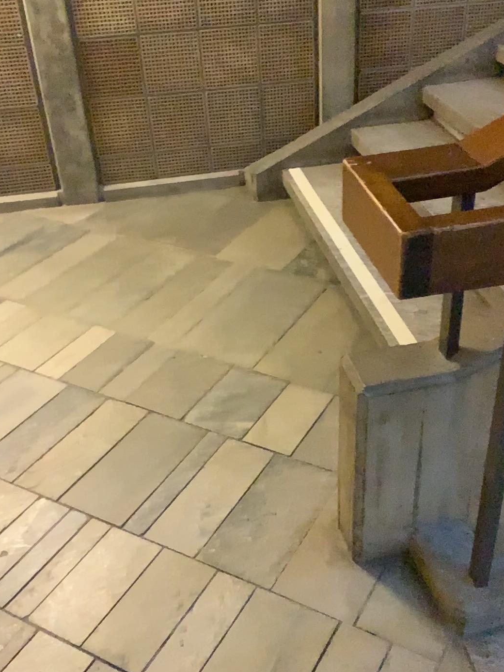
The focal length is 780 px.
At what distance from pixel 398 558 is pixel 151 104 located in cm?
238

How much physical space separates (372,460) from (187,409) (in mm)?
813

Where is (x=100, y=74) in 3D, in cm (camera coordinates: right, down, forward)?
(-64, -111, 332)

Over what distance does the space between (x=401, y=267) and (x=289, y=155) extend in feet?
8.19

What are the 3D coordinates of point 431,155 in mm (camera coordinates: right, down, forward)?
(316, -319, 1352)

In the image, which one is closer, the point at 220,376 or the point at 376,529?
the point at 376,529

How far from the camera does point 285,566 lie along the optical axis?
1785 millimetres

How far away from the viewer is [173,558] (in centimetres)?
183

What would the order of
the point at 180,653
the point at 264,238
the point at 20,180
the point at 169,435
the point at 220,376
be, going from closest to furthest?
the point at 180,653, the point at 169,435, the point at 220,376, the point at 264,238, the point at 20,180

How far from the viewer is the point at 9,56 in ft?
10.6

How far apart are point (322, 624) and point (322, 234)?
164 cm

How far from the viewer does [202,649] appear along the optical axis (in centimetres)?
162

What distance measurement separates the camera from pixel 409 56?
3495mm

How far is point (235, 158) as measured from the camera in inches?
143

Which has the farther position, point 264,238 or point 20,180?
point 20,180

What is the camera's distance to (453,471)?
1667mm

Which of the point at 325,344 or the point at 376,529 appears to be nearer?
the point at 376,529

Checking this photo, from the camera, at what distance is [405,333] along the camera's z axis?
218cm

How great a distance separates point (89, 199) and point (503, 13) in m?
2.06

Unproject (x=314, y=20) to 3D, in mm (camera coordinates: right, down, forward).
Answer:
(274, -1372, 3356)

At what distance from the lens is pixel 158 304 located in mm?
2807

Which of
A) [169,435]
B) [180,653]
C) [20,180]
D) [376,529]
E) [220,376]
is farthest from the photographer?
[20,180]

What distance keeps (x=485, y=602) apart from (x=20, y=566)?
1.05 metres
